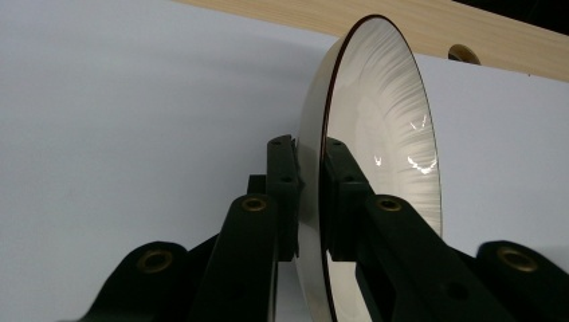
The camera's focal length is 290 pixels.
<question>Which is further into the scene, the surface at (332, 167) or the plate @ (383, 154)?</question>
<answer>plate @ (383, 154)</answer>
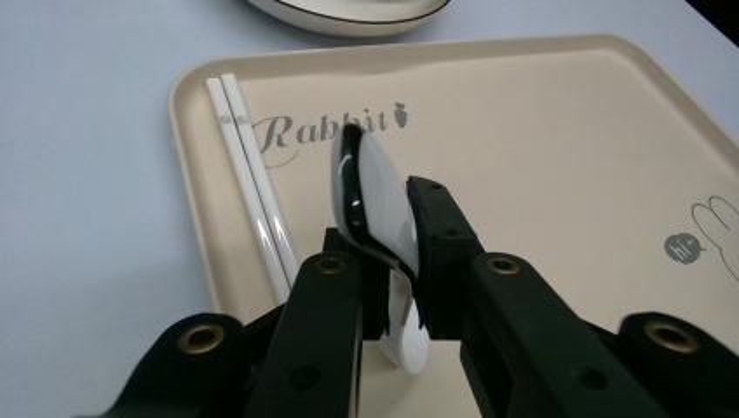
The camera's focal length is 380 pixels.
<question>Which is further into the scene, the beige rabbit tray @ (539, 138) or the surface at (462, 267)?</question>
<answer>beige rabbit tray @ (539, 138)</answer>
